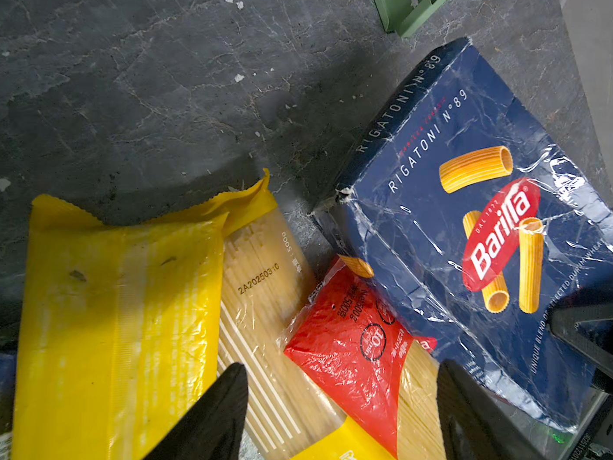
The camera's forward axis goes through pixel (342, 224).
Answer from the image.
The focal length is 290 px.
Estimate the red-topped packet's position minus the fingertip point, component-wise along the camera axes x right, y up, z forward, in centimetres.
(0.4, -2.4, 8.4)
